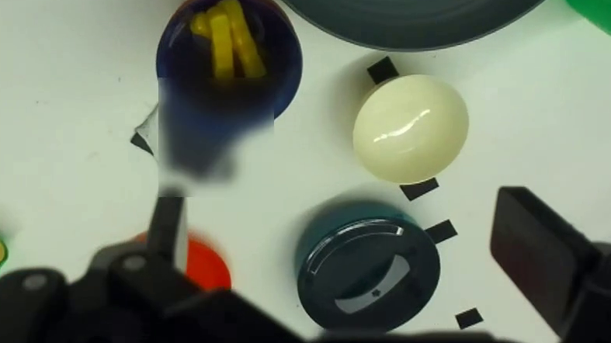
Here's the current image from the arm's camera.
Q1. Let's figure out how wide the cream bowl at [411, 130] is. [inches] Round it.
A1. 3 inches, roughly.

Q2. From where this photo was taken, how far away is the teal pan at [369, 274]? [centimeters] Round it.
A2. Around 45 centimeters.

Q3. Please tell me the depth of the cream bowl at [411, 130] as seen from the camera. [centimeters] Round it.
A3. Maybe 41 centimeters.

